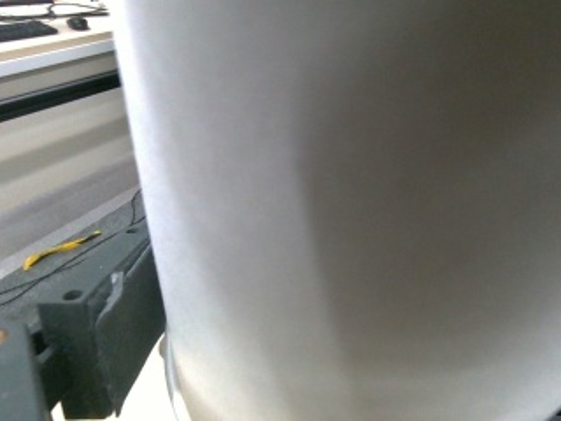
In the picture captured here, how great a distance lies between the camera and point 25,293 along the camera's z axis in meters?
1.357

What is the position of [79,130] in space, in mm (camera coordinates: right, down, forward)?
(-766, -306, 1492)

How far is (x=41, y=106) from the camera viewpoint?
0.931 metres

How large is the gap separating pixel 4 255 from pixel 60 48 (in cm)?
82.6

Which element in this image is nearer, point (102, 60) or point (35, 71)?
point (35, 71)

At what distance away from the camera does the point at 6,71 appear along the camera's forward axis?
1.074m

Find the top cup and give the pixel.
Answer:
(402, 211)

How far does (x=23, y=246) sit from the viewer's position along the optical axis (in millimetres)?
1542

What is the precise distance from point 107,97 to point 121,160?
55.3 centimetres

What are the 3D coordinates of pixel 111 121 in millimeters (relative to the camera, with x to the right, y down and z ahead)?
(-698, -367, 1609)

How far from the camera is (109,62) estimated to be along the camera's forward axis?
1.337m

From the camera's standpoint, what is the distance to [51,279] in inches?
55.43

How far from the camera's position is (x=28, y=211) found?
5.576 feet

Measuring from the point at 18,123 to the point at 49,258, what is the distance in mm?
514

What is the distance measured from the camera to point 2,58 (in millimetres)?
1092

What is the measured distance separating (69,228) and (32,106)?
0.864 m

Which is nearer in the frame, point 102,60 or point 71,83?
point 71,83
